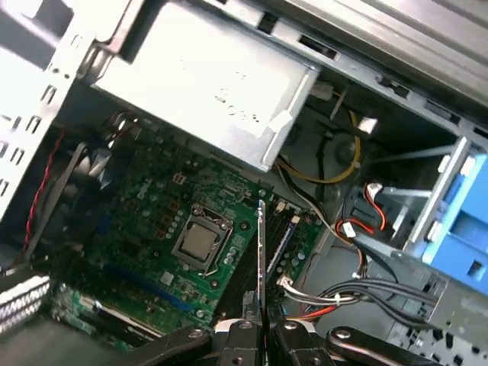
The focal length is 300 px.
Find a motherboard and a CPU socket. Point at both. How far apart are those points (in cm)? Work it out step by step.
Motherboard: pixel (156, 268), depth: about 34.7 cm
CPU socket: pixel (206, 232), depth: about 34.1 cm
Gap in the image plane: about 7.2 cm
Depth gap = 34.7 - 34.1 = 0.6 cm
Total distance = sqrt(gap in the image plane^2 + depth gap^2) = sqrt(7.2^2 + 0.6^2) = 7.2 cm
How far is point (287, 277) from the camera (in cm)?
32.7
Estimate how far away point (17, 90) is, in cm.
35.1
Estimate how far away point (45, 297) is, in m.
0.340
